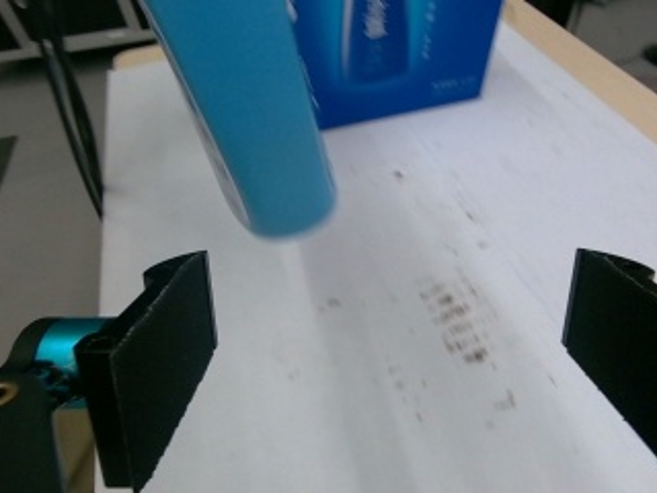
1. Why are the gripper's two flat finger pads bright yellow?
The gripper's two flat finger pads are black, not bright yellow.
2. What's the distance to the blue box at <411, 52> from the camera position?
Around 0.408m.
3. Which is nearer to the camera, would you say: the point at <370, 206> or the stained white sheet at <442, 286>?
Looks like the stained white sheet at <442, 286>.
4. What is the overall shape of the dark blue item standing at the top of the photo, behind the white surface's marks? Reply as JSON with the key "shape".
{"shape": "rectangular box"}
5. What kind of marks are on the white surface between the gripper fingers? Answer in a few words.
Small brownish smudges and specks
